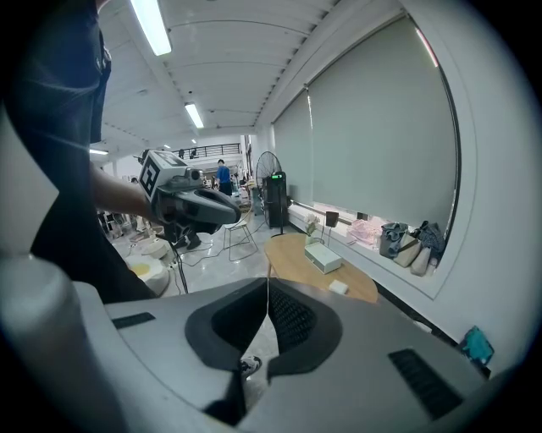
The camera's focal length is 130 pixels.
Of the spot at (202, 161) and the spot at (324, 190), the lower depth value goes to the spot at (324, 190).
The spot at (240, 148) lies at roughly 4.4 meters from the camera.
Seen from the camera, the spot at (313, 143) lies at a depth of 1.9 meters.
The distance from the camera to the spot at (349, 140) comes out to 1.2 meters.
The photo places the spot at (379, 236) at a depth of 0.9 meters.
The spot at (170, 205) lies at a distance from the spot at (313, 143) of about 2.2 meters.
